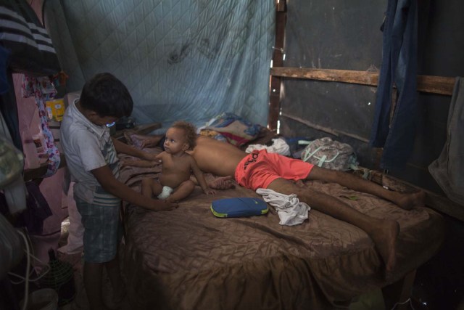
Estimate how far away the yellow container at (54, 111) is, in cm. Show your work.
Edge pixels: (57, 98), (57, 121)
Real span: about 19.2 cm
Span in the image = 121 - 98 = 23 px
Focal length: about 280 px
Distance = focal length * real span / span in the image = 280 * 19.2 / 23 = 233.7 cm
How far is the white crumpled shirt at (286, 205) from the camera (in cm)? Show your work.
Edge pixels: (262, 199), (310, 208)
Real span: about 34.3 cm
Span in the image = sqrt((310 - 262)^2 + (208 - 199)^2) = 49 px
Distance = focal length * real span / span in the image = 280 * 34.3 / 49 = 196.0 cm
